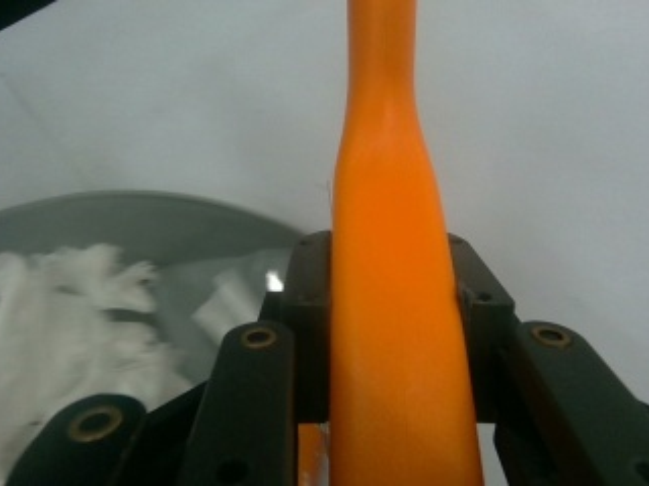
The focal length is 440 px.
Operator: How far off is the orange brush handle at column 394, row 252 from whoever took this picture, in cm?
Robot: Approximately 8.3 cm.
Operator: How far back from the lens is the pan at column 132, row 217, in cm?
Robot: Maybe 18.1 cm.
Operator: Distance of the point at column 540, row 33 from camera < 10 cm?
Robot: No
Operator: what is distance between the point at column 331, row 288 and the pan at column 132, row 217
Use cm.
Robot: 12.6 cm
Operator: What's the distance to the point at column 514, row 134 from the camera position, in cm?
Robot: 17.7 cm or so.
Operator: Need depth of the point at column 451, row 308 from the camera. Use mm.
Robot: About 77 mm from the camera.
